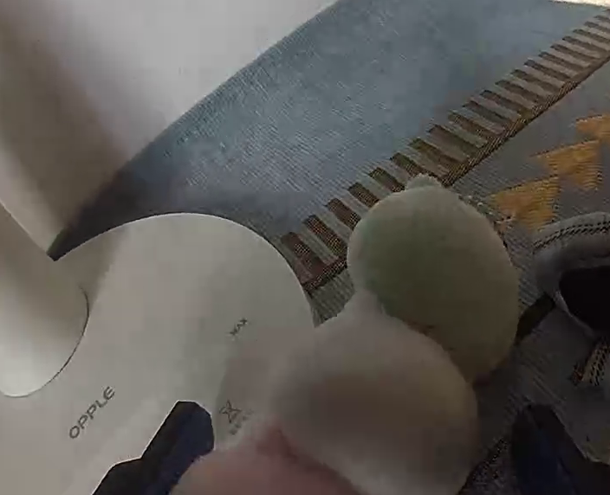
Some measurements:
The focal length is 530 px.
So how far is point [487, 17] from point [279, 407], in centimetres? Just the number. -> 22
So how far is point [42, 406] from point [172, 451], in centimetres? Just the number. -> 9
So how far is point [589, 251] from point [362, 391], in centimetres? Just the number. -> 8
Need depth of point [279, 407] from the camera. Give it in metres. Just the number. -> 0.10
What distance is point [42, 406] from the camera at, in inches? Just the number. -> 6
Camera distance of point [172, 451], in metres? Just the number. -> 0.09
